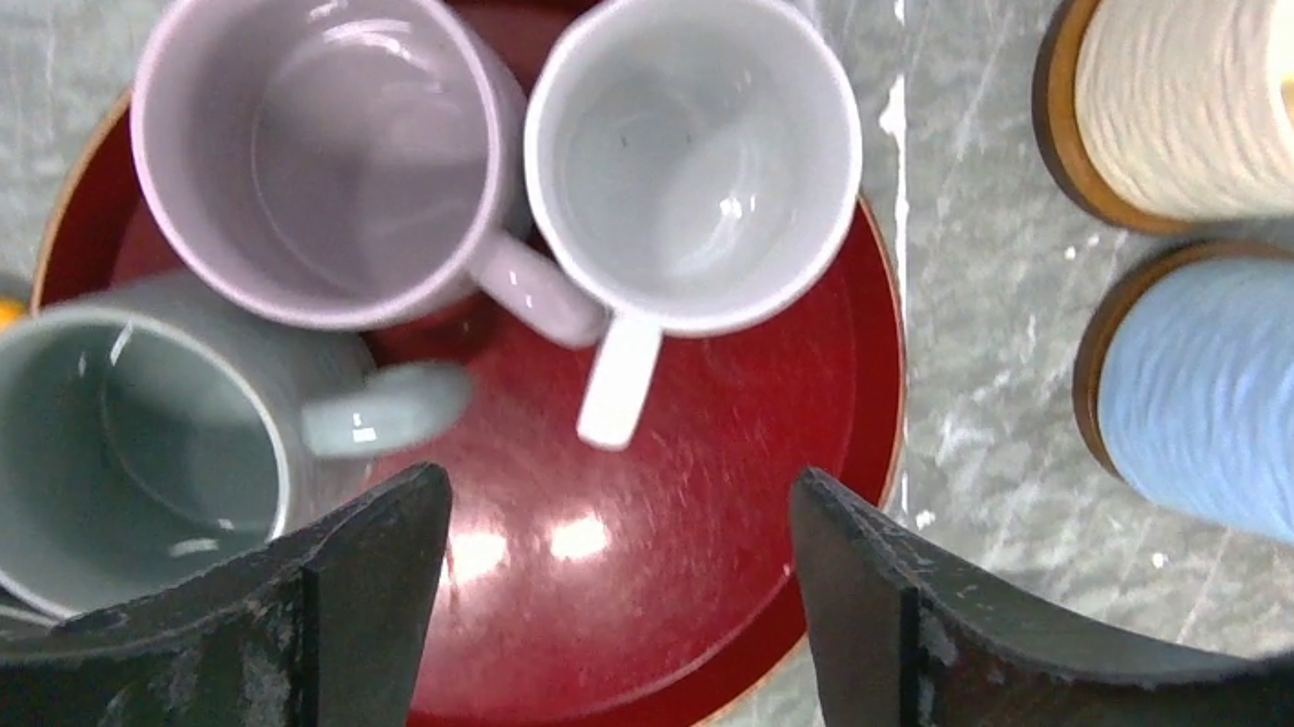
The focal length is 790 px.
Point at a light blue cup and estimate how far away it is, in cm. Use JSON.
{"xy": [1260, 398], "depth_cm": 24.0}
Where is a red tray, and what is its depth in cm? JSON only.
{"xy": [620, 616], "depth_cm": 32.2}
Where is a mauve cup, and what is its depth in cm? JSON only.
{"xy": [325, 102], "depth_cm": 26.4}
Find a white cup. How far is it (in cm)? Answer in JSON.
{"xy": [691, 135], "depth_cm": 27.8}
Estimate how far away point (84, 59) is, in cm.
26.4
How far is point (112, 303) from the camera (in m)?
0.204
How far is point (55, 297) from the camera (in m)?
0.257
